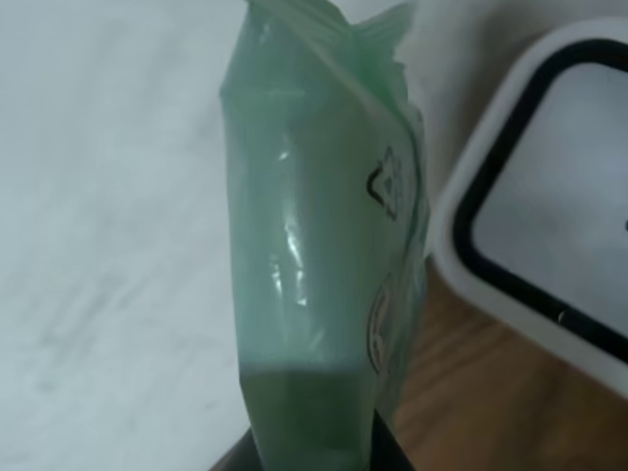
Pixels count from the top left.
**How far do you reckon pixel (457, 251) is from pixel (457, 22) (inches)? Round it.**
3 inches

**Check: pixel (474, 284) nearer than 10 inches to camera? (Y/N)**
Y

**Estimate depth: pixel (457, 22). (Unit: inches) Round it.**
7 inches

**Find the depth of pixel (118, 107). (Unit: inches) Round it.**
6 inches

**Depth to pixel (95, 300), please. (Unit: inches) Round it.**
8 inches

**Guess how far pixel (457, 251) is from the lens. (Unit: inches) Round it.**
6 inches

